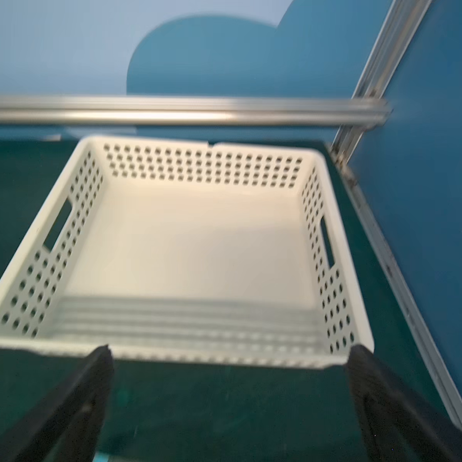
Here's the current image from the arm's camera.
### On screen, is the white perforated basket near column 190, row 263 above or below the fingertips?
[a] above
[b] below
a

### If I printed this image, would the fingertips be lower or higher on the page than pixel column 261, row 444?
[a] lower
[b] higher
b

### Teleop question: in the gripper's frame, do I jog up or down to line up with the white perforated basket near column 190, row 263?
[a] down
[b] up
a

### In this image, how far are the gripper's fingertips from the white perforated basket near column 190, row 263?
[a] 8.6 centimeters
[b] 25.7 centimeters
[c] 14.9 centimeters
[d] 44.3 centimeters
b

